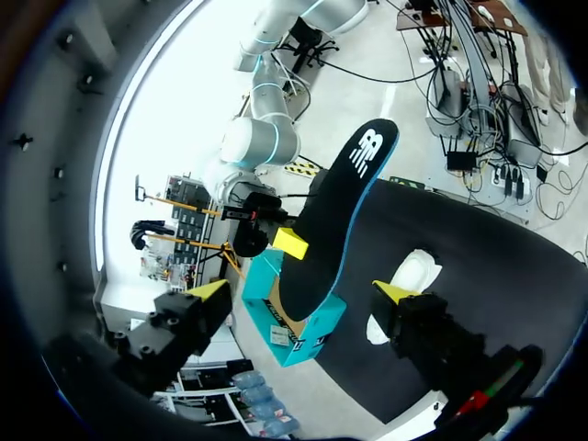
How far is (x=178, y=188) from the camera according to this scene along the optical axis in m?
2.249

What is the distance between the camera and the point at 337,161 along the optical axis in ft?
0.706

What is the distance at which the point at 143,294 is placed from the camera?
7.988 ft

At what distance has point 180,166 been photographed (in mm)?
2433

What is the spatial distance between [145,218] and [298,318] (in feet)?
10.414

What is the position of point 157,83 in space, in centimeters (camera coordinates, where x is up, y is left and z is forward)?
(195.8, 206.8, 175.0)

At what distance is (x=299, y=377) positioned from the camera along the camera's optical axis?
5.106ft

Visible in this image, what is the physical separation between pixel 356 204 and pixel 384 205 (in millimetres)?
425

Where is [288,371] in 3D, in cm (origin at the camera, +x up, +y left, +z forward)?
(-179.7, 11.8, 170.5)

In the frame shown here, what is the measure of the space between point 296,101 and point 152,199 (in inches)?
98.87

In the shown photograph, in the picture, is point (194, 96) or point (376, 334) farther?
point (194, 96)

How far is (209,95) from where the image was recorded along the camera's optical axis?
2.302 m

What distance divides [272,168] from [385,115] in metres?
1.854

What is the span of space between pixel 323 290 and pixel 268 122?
1.263ft

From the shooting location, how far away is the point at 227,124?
2634mm

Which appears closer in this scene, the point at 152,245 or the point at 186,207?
the point at 186,207

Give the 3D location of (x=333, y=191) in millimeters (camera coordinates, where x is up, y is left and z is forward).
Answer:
(27, -38, 210)

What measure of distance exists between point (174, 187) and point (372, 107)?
8.465 ft

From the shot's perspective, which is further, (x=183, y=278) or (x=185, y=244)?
(x=183, y=278)

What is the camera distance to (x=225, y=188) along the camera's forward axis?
332mm

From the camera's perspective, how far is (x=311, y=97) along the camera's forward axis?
237.8cm

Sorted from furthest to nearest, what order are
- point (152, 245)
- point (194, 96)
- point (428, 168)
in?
1. point (152, 245)
2. point (194, 96)
3. point (428, 168)

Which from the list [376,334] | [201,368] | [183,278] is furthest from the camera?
[183,278]
